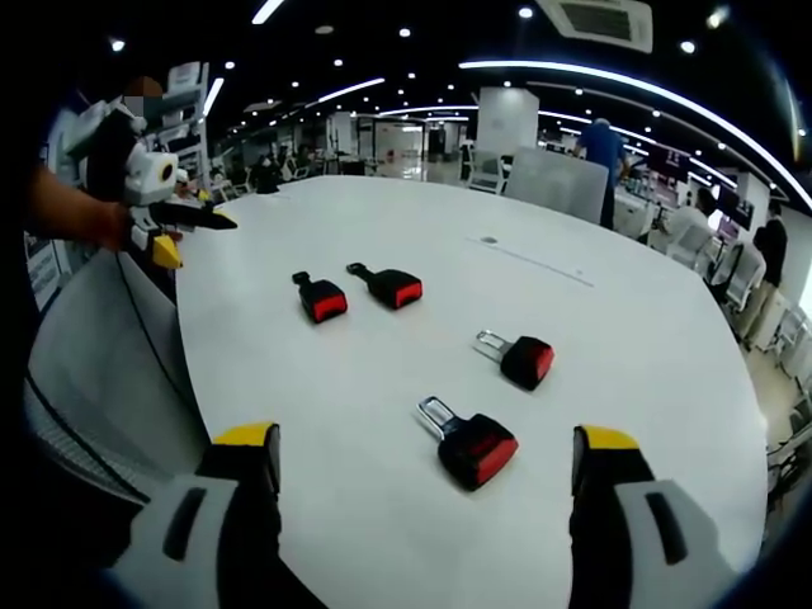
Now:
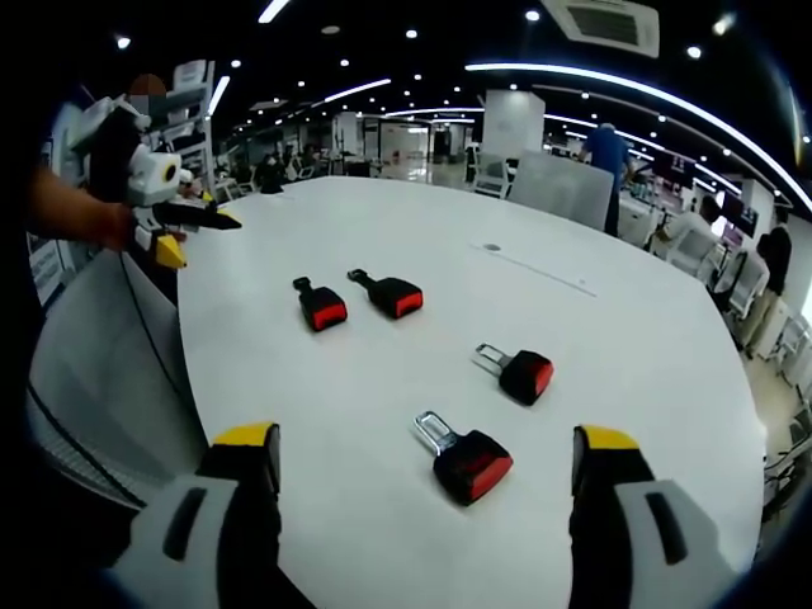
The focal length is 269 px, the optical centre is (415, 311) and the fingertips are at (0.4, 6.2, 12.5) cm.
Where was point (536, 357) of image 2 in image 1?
[536, 342]
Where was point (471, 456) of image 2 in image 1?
[475, 440]
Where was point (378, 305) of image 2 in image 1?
[378, 296]
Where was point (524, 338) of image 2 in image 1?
[523, 327]
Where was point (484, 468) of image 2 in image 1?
[489, 451]
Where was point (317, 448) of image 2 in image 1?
[319, 439]
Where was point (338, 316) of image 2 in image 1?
[338, 308]
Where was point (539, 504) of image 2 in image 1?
[544, 490]
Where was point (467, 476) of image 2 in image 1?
[472, 459]
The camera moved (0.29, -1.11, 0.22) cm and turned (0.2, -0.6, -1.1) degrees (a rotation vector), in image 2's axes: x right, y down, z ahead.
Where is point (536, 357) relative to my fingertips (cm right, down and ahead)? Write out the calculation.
Same point in image 1: (536, 342)
Lens distortion: too large to triangulate
Depth by eye ≈ 25.6 cm
Right of the camera ≈ 12.5 cm
Down from the camera ≈ 4.8 cm
From the fingertips = (right, down, depth) - fingertips = (12.5, 4.8, 25.6) - (0.4, 6.2, 12.5) = (12.1, -1.4, 13.1) cm
Would the fingertips close on that exact spot? no
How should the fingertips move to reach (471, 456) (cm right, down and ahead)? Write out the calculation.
Same point in image 1: (475, 440)
Lens distortion: too large to triangulate
Depth by eye ≈ 17.2 cm
Right of the camera ≈ 4.1 cm
Down from the camera ≈ 10.5 cm
From the fingertips = (right, down, depth) - fingertips = (4.1, 10.5, 17.2) - (0.4, 6.2, 12.5) = (3.7, 4.3, 4.7) cm
Would the fingertips close on that exact spot? no
